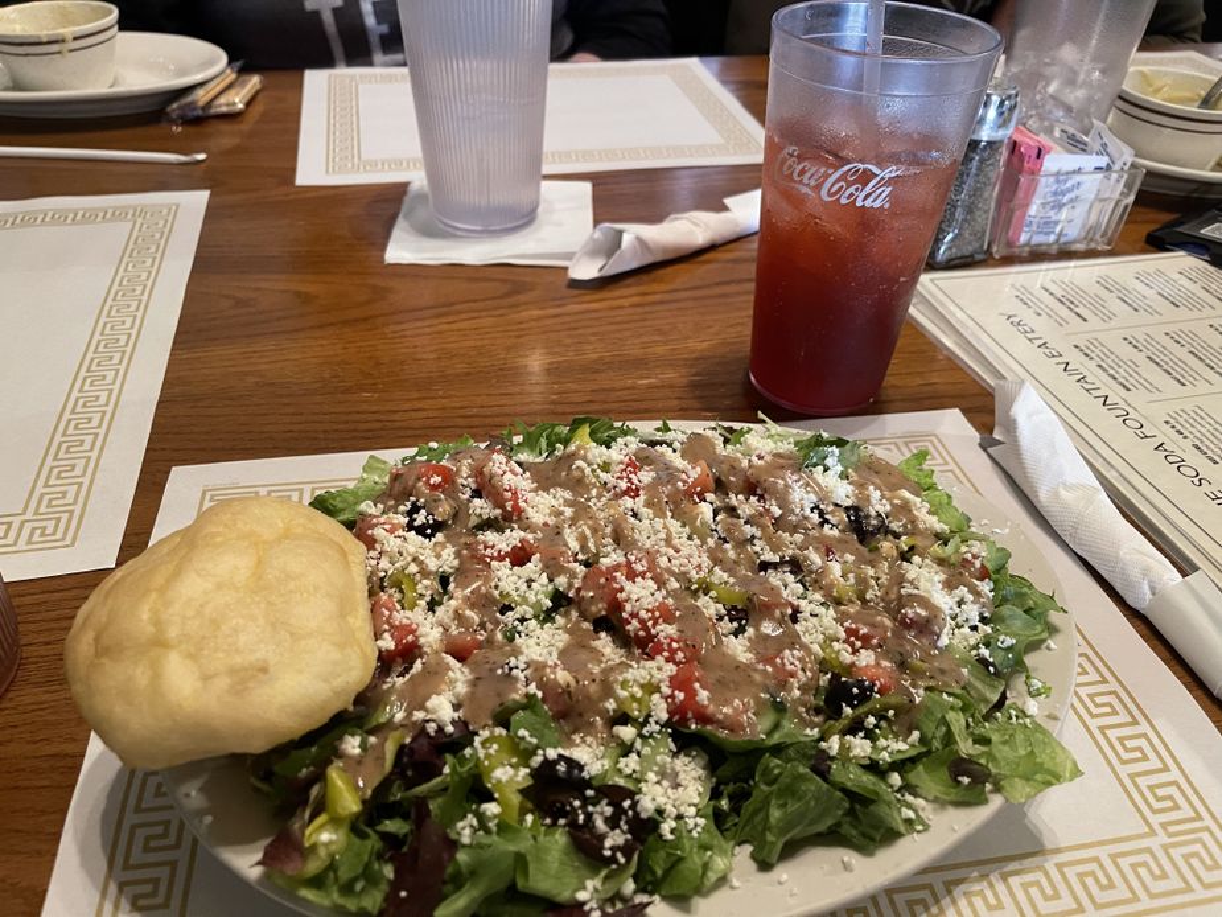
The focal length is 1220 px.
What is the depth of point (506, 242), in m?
0.715
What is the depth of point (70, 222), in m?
0.720
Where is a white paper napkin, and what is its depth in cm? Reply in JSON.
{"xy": [497, 250], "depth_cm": 70.6}
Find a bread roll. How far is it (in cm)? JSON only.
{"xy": [223, 634], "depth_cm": 39.8}
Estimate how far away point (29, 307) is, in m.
0.649
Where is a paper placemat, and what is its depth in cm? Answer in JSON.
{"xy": [571, 138], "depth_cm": 83.5}
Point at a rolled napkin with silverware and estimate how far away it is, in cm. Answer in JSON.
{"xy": [663, 238], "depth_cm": 69.0}
